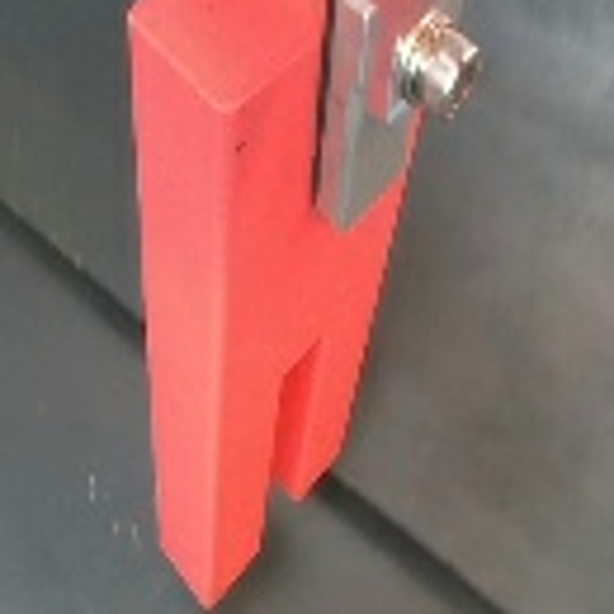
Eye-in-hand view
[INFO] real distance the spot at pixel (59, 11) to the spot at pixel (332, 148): 8.5 inches.
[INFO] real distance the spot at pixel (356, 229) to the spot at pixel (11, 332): 7.3 inches.
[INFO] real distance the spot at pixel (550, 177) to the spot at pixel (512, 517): 3.5 inches.
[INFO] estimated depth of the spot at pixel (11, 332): 11.9 inches.
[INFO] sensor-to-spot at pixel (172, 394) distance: 7.1 inches.
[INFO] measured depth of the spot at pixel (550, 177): 10.2 inches.
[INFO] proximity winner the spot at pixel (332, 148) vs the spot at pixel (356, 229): The spot at pixel (332, 148).
